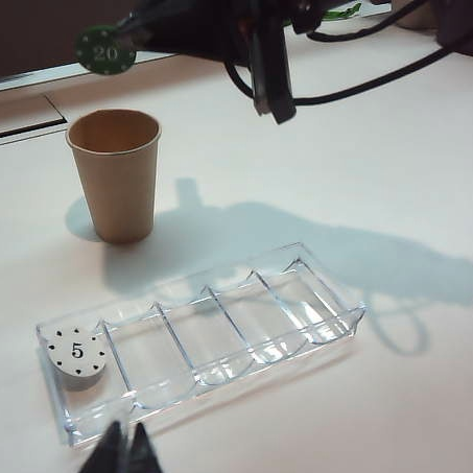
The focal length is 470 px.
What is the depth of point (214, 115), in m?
0.592
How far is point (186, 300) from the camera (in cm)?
35.5
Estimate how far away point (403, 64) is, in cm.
71.2
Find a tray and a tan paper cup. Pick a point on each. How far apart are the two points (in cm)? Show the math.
Tray: pixel (208, 329), depth: about 33.3 cm
Tan paper cup: pixel (113, 143), depth: about 41.0 cm
Offset across the image: about 16.7 cm
Depth offset = 41.0 - 33.3 = 7.7 cm
Total distance = sqrt(offset across the image^2 + depth offset^2) = sqrt(16.7^2 + 7.7^2) = 18.4 cm
